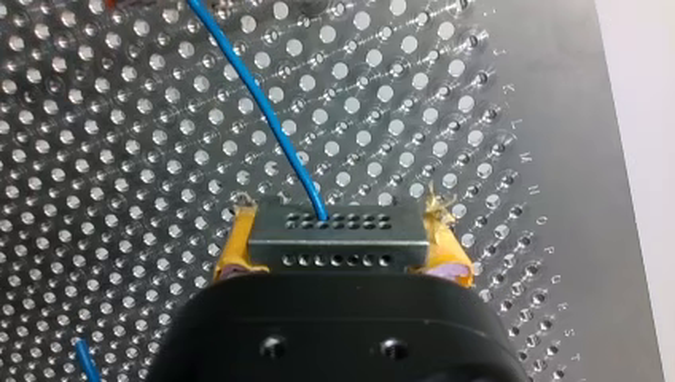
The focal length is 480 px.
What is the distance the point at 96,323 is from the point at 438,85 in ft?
0.973

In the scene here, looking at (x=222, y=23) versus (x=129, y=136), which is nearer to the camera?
(x=222, y=23)

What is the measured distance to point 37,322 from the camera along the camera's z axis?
36.3cm

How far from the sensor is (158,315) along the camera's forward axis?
1.131 ft

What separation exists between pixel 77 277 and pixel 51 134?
10.6 centimetres

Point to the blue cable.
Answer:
(268, 109)

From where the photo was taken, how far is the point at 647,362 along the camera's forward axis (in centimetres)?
30.3

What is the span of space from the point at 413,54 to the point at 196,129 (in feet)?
0.445

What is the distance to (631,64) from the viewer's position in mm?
249

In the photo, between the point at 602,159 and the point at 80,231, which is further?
the point at 80,231

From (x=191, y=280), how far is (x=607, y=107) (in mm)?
277

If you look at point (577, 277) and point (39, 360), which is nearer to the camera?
point (577, 277)

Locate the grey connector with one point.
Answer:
(319, 249)

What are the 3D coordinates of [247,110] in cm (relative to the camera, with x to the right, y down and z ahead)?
(-5.3, -5.1, 28.3)

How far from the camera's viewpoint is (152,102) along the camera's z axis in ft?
0.949

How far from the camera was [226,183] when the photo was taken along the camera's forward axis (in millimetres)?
301

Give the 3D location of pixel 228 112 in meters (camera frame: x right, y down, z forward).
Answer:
(-0.064, -0.050, 0.285)

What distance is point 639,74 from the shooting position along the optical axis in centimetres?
25.0

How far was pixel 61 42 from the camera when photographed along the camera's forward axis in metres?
0.284
